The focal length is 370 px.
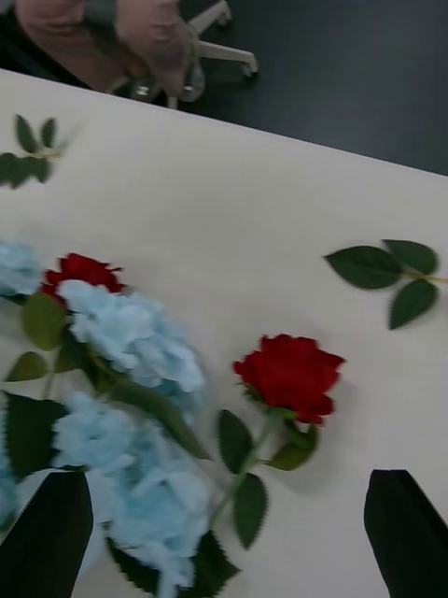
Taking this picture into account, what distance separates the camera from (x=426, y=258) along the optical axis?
35.4cm

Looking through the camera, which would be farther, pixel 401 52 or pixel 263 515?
pixel 401 52

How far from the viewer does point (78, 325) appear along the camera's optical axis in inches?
13.15

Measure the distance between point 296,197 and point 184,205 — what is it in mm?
136

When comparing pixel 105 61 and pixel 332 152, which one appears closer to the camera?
pixel 332 152

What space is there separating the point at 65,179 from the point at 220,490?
1.486 feet

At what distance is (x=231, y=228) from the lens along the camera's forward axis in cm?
42.7

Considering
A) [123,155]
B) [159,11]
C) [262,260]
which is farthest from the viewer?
[159,11]

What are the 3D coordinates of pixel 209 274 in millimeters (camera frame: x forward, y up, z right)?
(412, 29, -11)

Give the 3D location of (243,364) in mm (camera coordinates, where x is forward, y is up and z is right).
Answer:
(321, -56, 21)

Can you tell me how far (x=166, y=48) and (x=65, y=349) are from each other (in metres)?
1.09

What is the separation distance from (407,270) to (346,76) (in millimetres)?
1362

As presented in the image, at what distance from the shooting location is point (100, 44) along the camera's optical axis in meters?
1.34

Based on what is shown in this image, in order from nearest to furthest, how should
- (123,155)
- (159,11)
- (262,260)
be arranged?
(262,260), (123,155), (159,11)

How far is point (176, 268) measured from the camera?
42.5 cm

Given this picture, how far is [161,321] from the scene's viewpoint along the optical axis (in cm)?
32.1

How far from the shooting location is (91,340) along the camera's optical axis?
33.0cm

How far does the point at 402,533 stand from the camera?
85 mm

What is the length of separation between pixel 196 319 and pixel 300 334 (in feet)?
0.36

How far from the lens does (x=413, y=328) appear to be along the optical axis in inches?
13.32

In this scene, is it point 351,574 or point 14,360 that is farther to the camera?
point 14,360

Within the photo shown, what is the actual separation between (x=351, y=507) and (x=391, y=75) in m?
1.54

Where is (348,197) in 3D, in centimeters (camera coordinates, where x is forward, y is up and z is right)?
(40.4, 11.3, 14.3)
